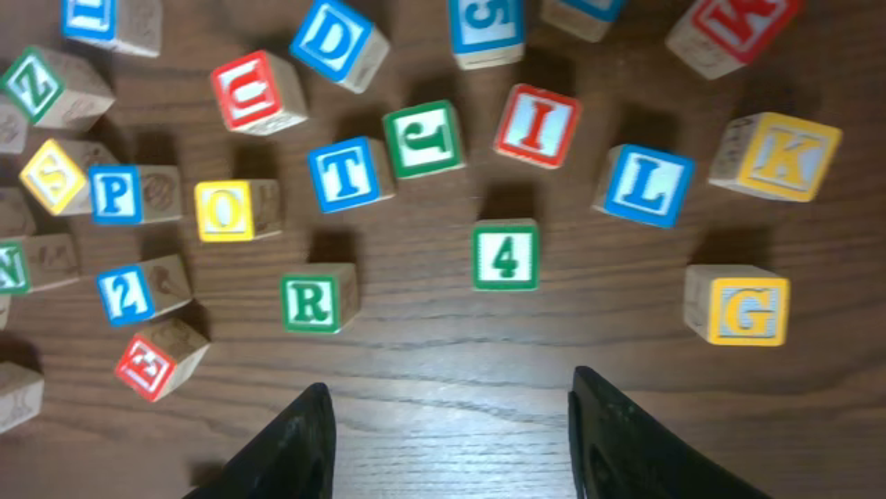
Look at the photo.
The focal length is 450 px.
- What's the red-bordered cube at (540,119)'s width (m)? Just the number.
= 0.031
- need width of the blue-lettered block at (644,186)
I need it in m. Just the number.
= 0.033
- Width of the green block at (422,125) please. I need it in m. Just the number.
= 0.032
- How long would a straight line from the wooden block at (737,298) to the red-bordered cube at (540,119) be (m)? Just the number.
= 0.114
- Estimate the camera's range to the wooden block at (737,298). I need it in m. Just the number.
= 0.191
